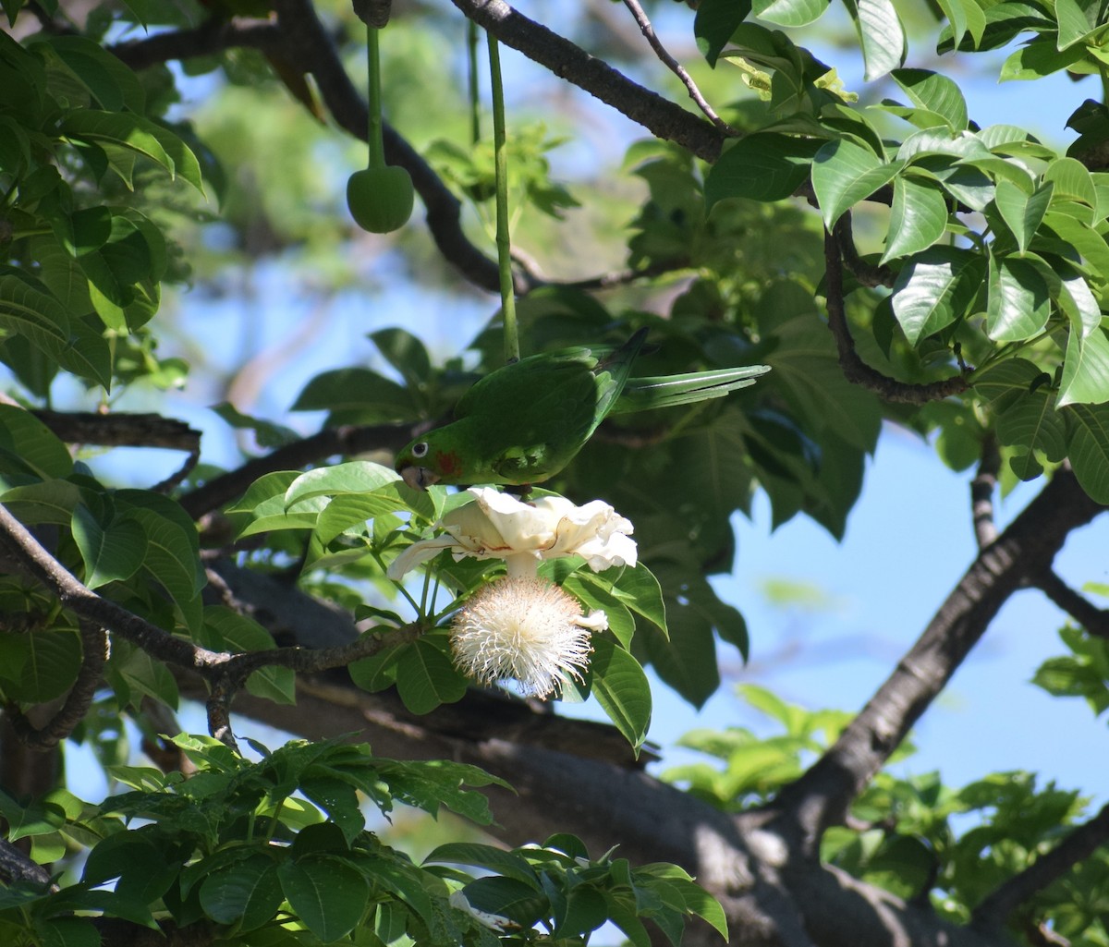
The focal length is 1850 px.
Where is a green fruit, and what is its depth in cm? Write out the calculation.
Position in the image: (381, 199)
Endpoints: (354, 219), (409, 176)
Span in pixels = sqrt((409 - 354)**2 + (219 - 176)**2) = 70 px
Actual span ~ 5.4 cm
Depth = focal length * actual span / span in pixels = 1850 * 5.4 / 70 = 142.7 cm
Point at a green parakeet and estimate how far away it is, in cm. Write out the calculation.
Position in the image: (549, 413)
Endpoints: (396, 466), (765, 366)
Span in pixels = sqrt((765 - 396)**2 + (466 - 366)**2) = 382 px
Actual span ~ 27.0 cm
Depth = focal length * actual span / span in pixels = 1850 * 27.0 / 382 = 130.8 cm
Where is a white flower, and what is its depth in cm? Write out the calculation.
Position in the image: (526, 533)
Endpoints: (393, 563), (630, 531)
Span in pixels = sqrt((630 - 393)**2 + (563 - 531)**2) = 239 px
Actual span ~ 16.4 cm
Depth = focal length * actual span / span in pixels = 1850 * 16.4 / 239 = 126.9 cm
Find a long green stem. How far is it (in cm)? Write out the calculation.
Position in the image: (503, 209)
Endpoints: (489, 33), (511, 359)
Span in pixels = sqrt((511 - 489)**2 + (359 - 33)**2) = 327 px
Actual span ~ 23.6 cm
Depth = focal length * actual span / span in pixels = 1850 * 23.6 / 327 = 133.5 cm
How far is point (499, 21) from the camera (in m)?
1.53
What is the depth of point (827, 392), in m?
2.13
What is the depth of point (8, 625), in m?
1.55
